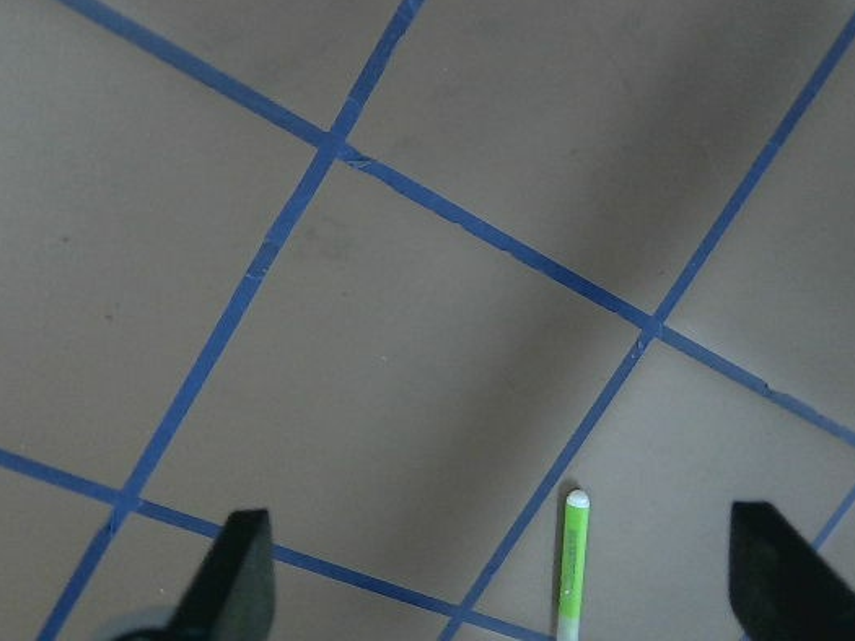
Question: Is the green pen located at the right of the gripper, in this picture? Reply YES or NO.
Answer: YES

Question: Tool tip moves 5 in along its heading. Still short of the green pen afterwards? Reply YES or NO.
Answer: YES

